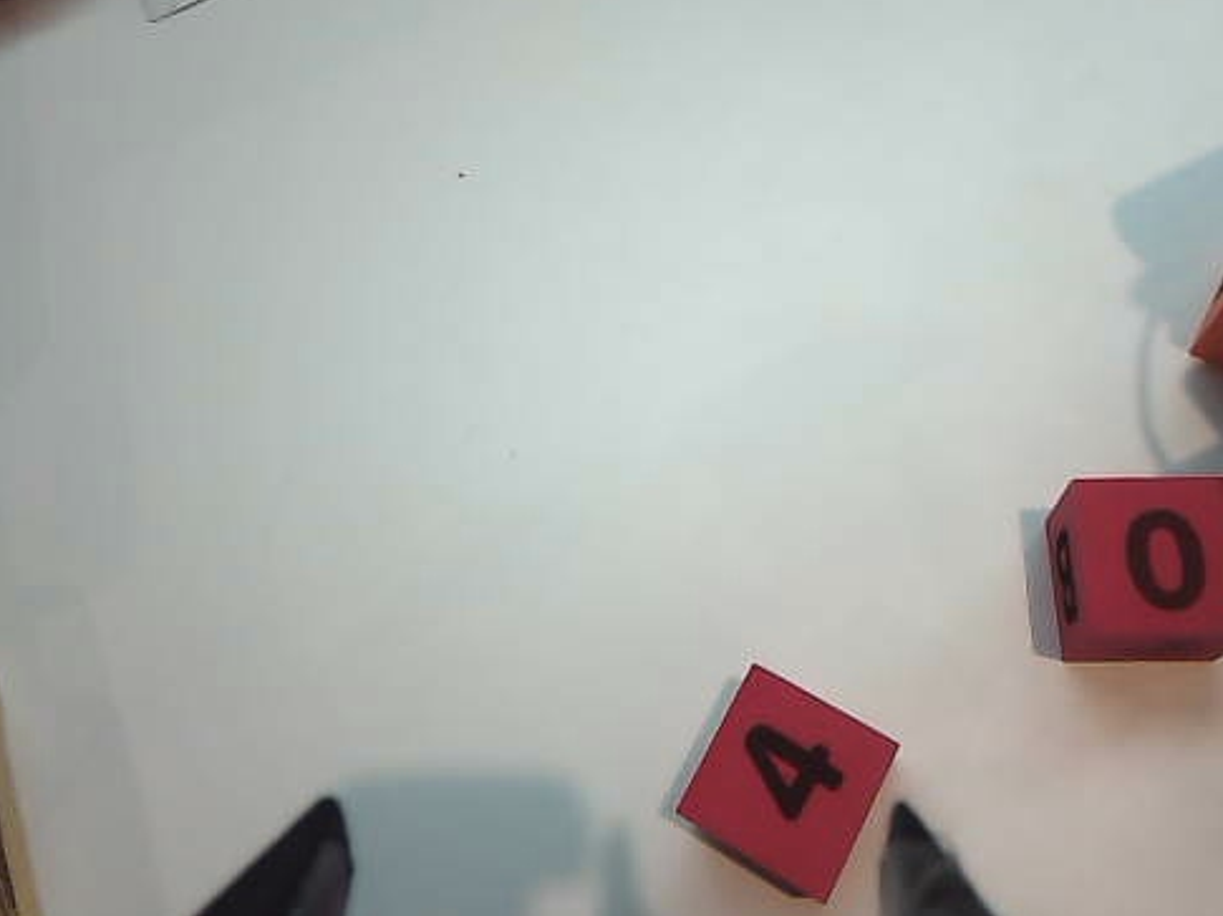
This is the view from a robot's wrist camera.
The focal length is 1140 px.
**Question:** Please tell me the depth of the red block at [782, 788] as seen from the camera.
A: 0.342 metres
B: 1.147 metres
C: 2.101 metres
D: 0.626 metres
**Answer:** A: 0.342 metres

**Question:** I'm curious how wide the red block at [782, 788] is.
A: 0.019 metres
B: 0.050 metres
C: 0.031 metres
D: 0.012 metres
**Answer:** B: 0.050 metres

